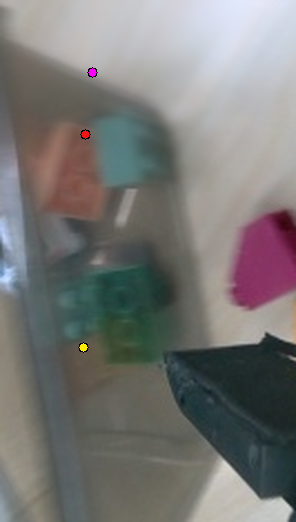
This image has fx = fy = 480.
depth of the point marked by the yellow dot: 150 mm
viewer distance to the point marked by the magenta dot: 260 mm
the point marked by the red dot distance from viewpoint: 171 mm
